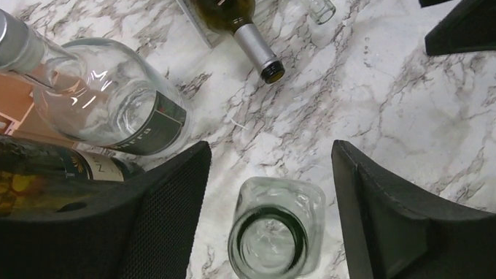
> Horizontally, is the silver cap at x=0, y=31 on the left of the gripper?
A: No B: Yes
B
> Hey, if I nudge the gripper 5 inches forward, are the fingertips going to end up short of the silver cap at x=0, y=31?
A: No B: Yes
A
